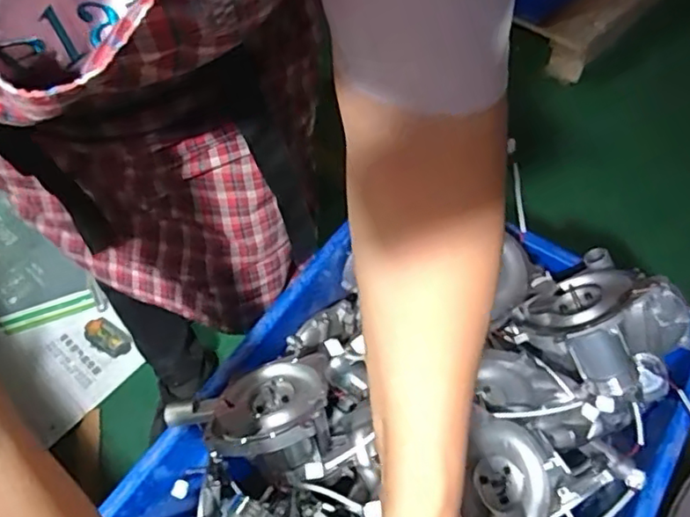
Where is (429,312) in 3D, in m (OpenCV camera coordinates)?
(0.043, 0.028, 0.304)

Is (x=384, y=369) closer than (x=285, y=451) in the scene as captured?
Yes

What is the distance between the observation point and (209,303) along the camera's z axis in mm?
718

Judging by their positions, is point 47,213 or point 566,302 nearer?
point 566,302

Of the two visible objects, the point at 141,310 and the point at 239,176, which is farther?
the point at 141,310

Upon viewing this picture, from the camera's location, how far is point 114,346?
1250 mm

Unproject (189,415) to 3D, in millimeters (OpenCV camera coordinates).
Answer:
(-148, 150, 565)

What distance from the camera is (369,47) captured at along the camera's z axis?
275 mm

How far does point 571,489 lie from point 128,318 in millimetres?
707

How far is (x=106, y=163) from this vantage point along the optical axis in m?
0.550

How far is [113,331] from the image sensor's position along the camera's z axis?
1.263 m

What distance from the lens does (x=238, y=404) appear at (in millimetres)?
566

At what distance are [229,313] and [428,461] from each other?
0.445 m

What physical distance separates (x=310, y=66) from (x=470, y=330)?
348 mm

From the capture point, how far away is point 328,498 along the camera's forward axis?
0.551m

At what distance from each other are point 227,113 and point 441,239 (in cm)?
25.3

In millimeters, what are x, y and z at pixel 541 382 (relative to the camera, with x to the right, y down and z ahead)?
(181, 114, 546)

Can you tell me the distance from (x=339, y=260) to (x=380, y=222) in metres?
0.413

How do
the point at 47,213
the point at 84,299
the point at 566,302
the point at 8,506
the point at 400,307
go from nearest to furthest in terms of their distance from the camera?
1. the point at 8,506
2. the point at 400,307
3. the point at 566,302
4. the point at 47,213
5. the point at 84,299

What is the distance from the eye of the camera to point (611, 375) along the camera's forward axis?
1.816 ft

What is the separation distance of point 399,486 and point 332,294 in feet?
1.399

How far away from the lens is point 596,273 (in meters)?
0.584

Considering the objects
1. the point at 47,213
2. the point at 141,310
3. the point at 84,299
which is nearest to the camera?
the point at 47,213
